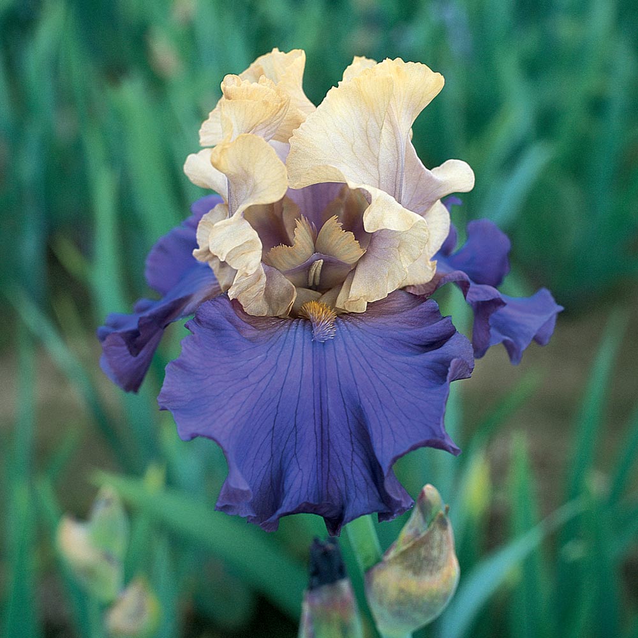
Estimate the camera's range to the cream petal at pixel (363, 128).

34.2 cm from the camera.

